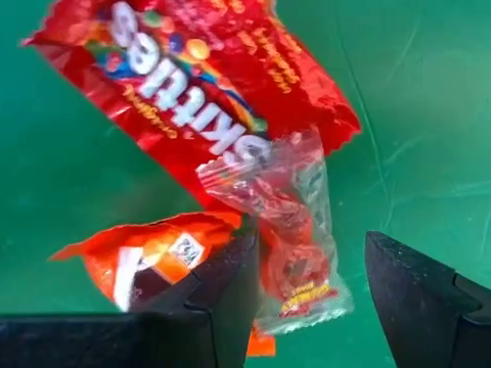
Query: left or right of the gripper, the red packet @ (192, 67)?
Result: Left
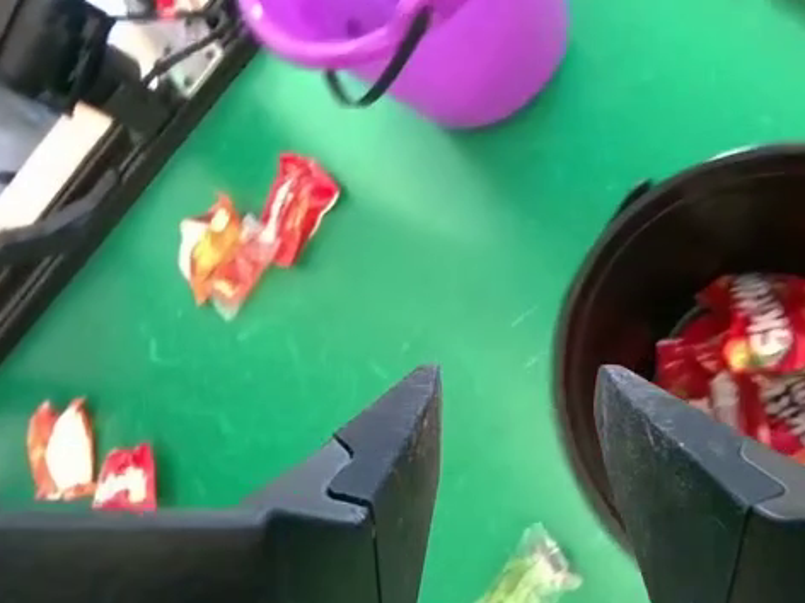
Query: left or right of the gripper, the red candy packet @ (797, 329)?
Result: Right
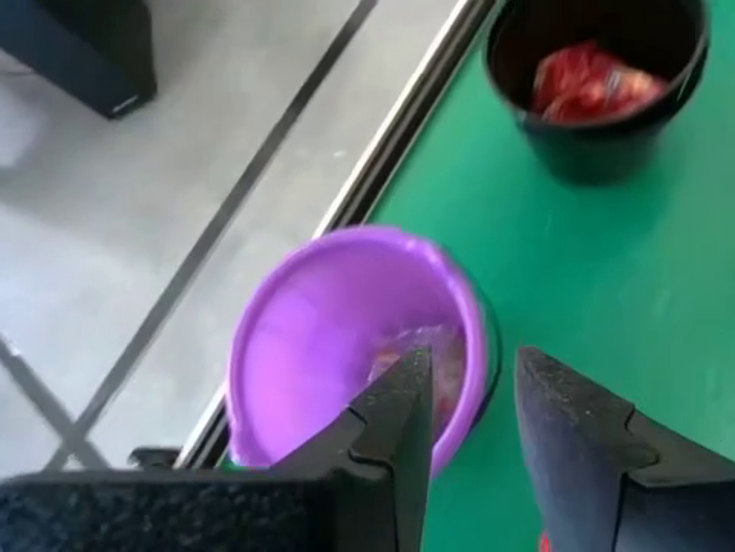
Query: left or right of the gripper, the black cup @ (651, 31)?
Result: Right
